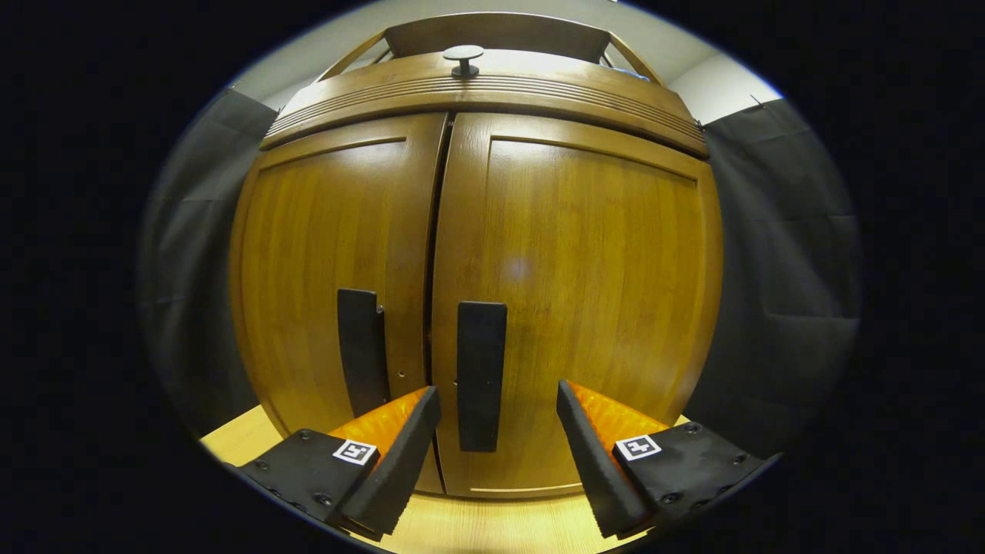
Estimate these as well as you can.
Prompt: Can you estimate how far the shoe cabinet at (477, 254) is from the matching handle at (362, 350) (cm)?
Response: They're about 11.7 cm apart.

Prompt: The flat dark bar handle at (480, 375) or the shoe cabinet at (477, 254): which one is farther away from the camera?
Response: It's the shoe cabinet.

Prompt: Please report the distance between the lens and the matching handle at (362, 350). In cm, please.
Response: That's 14.8 cm.

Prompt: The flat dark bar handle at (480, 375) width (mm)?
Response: Roughly 31 mm.

